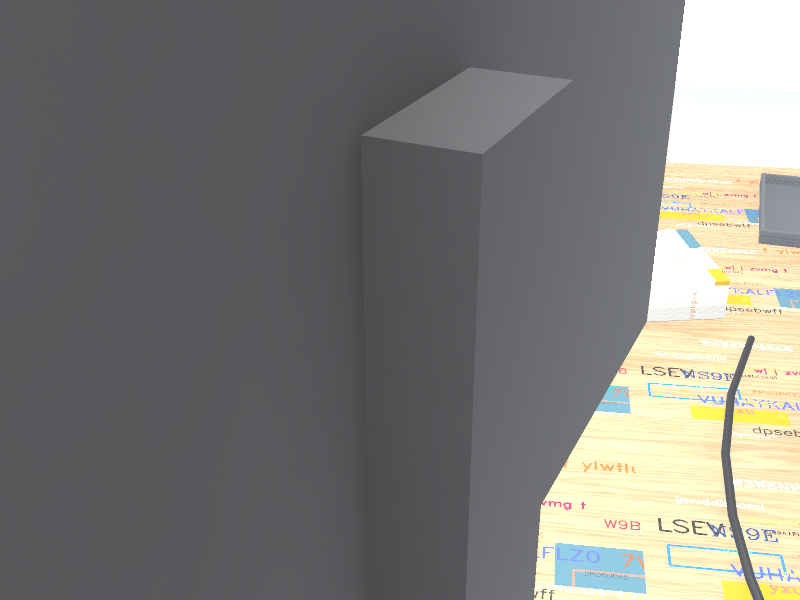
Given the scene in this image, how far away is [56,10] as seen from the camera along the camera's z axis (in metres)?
0.128

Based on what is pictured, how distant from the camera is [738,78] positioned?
3462 millimetres

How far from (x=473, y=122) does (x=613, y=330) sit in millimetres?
274

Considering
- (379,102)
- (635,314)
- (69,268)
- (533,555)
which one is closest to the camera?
(69,268)

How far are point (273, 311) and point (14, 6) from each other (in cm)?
8.0

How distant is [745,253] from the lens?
0.827 meters

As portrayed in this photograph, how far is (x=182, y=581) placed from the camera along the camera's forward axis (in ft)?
0.594

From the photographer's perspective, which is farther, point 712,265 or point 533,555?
point 712,265

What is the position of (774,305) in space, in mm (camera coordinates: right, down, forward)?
(262, 4, 749)

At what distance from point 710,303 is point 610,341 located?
28.1cm

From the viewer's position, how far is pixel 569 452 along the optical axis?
0.438 meters

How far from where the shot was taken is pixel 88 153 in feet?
0.455

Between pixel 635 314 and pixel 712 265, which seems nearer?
pixel 635 314

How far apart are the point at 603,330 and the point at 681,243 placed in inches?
13.53

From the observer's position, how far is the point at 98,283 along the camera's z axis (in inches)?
5.73

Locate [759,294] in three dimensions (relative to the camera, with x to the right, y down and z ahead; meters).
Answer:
(0.257, -0.004, 0.765)

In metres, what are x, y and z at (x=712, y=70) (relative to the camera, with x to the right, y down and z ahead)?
(1.011, -0.743, 3.462)

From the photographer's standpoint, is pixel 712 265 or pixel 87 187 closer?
pixel 87 187

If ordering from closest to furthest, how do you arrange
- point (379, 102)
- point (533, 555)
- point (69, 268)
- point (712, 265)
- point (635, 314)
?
point (69, 268) < point (379, 102) < point (533, 555) < point (635, 314) < point (712, 265)

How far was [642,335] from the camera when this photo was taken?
0.711m

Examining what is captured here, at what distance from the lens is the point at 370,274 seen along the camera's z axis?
21.8 cm

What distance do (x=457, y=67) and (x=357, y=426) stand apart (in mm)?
85

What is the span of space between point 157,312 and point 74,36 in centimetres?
4.4
